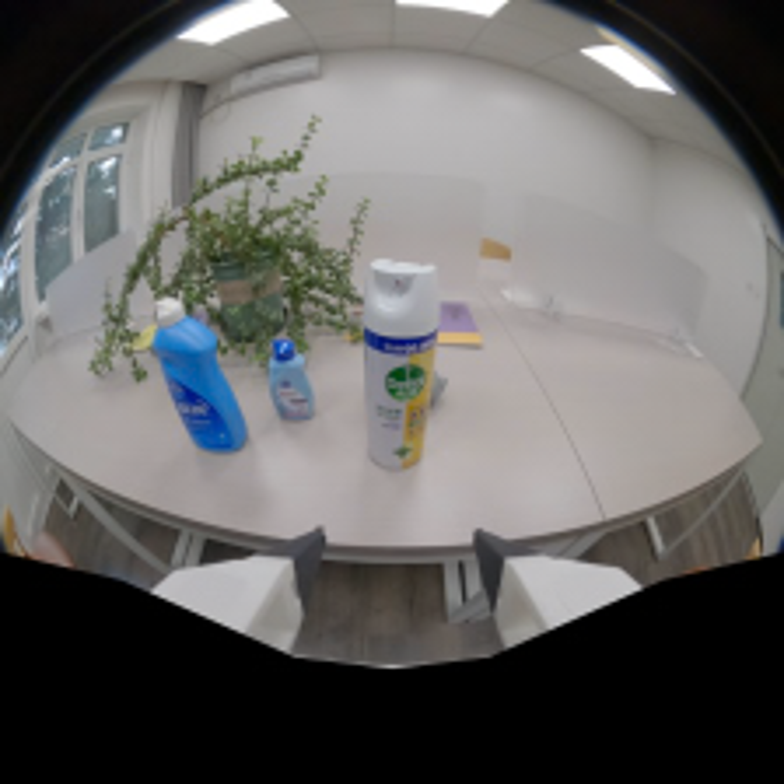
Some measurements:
Question: Set the gripper width for the white bottle at pixel (400, 299): how wide is it?
Answer: 56 mm

